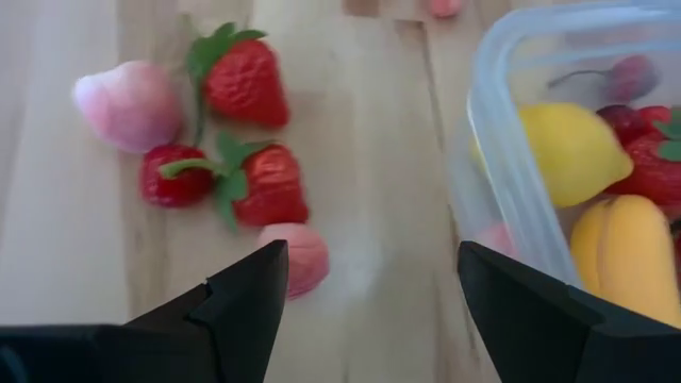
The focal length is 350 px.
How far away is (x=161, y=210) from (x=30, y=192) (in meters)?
0.046

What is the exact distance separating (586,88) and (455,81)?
81 mm

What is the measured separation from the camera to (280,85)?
0.136 metres

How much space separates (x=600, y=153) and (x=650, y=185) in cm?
4.3

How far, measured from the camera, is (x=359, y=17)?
174mm

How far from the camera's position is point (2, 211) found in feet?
0.400

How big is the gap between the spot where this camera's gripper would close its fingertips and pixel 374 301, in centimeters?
3.8

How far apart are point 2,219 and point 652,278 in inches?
9.16

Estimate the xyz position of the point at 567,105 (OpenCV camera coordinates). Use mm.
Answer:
(89, -35, 135)

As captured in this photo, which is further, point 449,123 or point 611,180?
point 449,123

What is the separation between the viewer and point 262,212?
4.65 inches

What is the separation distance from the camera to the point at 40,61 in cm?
13.8

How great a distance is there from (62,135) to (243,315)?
11.9 cm

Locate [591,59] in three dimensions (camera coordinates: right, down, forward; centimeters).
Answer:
(14.3, -7.8, 19.7)

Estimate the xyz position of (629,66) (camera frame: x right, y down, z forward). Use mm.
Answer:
(154, -69, 183)

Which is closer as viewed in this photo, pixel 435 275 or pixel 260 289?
pixel 260 289

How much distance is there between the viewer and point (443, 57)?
7.02 inches

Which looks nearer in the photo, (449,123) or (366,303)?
(366,303)

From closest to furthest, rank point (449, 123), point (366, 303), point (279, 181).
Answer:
point (279, 181)
point (366, 303)
point (449, 123)

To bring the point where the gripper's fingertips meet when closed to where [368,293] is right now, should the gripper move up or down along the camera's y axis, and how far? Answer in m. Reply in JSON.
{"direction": "down", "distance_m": 0.021}

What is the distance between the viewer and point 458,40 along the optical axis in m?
0.183

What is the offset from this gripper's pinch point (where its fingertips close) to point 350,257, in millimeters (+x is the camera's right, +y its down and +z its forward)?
(-7, 7, 32)

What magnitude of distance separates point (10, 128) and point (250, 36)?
0.321ft

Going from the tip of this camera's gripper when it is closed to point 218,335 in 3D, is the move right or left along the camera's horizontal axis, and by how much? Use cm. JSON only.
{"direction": "left", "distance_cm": 3.2}

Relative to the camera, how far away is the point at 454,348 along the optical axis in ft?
0.461

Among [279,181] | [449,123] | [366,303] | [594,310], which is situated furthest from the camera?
[449,123]

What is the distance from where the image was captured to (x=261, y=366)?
8.3 centimetres
